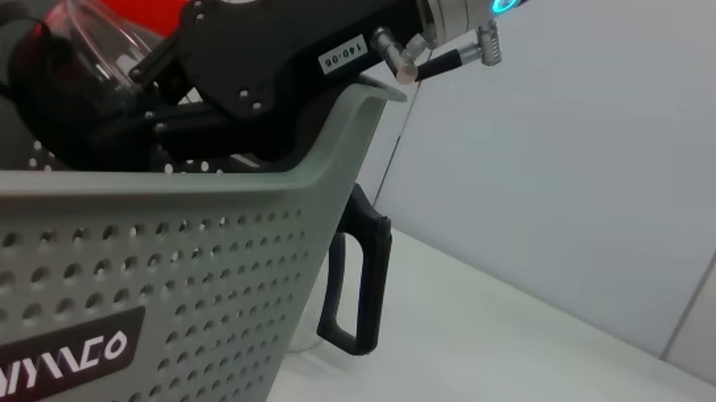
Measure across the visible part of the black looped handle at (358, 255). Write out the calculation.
Actual size ≈ 10.0 cm
Edges: (345, 351), (367, 200)
Apparent size = sqrt((367 - 345)^2 + (351 - 200)^2) = 153 px
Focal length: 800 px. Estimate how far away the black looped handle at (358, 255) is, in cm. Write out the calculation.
Depth = focal length * actual size / apparent size = 800 * 10.0 / 153 = 52.3 cm
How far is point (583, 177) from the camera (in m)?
0.911
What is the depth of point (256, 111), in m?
0.308
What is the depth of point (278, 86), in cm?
31.0
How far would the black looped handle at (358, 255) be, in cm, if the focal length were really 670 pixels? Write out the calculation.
Depth = focal length * actual size / apparent size = 670 * 10.0 / 153 = 43.8 cm
